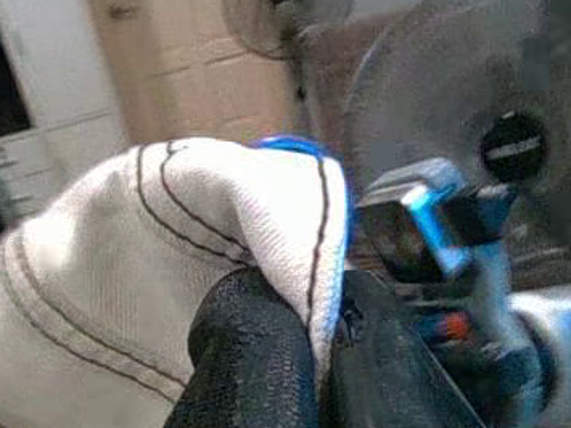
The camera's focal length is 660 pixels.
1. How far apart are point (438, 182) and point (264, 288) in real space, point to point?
The segment joining point (438, 182) and point (264, 288) has a length of 219mm.
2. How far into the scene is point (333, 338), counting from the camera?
Relative to the camera, point (333, 338) sits at a depth of 70mm.
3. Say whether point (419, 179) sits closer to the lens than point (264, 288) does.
no
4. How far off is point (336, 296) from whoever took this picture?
The camera sees point (336, 296) at a depth of 73mm.
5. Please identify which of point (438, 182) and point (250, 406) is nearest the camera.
Comparing point (438, 182) with point (250, 406), the nearer to the camera is point (250, 406).
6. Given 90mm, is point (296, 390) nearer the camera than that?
yes
